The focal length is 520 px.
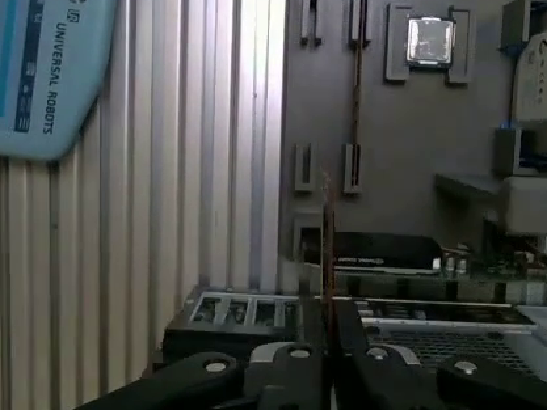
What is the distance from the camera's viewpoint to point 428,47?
370 mm

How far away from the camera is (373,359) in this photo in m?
0.12

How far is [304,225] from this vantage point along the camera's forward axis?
0.37 m

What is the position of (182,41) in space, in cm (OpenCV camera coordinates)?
(-6.9, -12.6, 39.4)

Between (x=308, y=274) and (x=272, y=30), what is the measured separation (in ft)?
0.63

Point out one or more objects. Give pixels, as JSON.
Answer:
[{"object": "ram", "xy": [327, 240]}]

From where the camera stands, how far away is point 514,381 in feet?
0.37

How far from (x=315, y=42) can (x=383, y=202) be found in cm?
13.1

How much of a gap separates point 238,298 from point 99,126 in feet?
0.56

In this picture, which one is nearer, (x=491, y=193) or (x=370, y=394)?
(x=370, y=394)

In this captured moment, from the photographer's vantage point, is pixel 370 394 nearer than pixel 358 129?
Yes

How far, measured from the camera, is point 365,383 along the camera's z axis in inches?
4.19

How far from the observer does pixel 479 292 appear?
415 mm

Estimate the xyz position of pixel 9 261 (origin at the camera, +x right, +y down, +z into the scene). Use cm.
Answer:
(-20.9, 4.4, 41.9)

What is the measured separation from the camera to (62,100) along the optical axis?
0.37 m

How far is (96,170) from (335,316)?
1.003 ft

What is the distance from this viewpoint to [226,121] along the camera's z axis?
40.0 centimetres

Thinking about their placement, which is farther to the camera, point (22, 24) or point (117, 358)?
point (117, 358)
